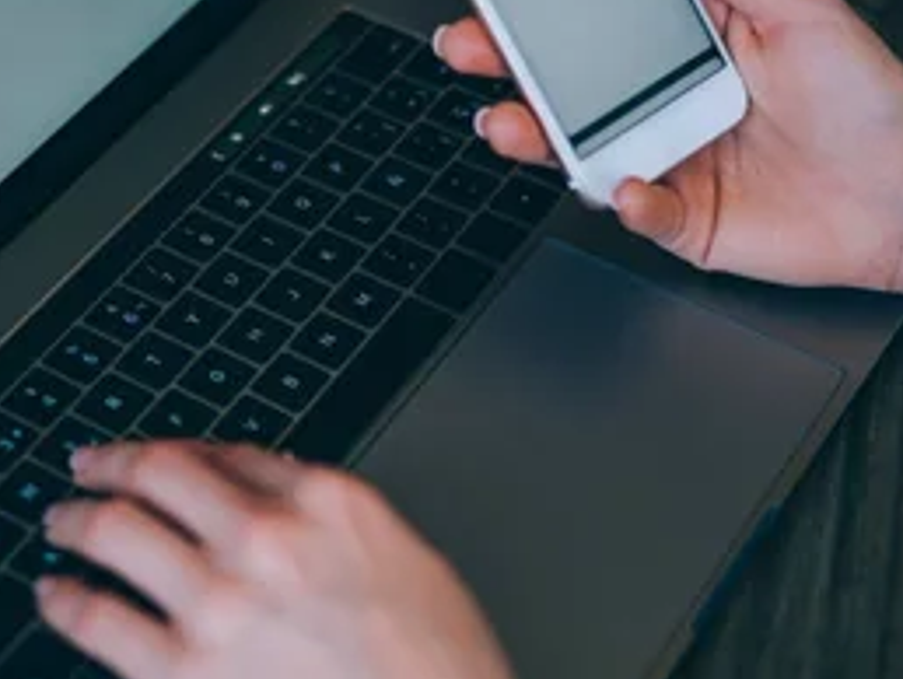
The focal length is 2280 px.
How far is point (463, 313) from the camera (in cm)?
66.5
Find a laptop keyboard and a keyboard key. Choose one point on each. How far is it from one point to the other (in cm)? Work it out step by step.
Laptop keyboard: at (194, 355), depth ≈ 65.4 cm
Keyboard key: at (369, 383), depth ≈ 64.8 cm
Difference in the image plane ≈ 5.1 cm
Depth difference = 65.4 - 64.8 = 0.6 cm
Distance = √(difference in the image plane² + depth difference²) = √(5.1² + 0.6²) = 5.1 cm
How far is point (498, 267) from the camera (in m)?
0.68
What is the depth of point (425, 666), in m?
0.56
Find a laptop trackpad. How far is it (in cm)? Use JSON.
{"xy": [593, 474], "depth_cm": 62.6}
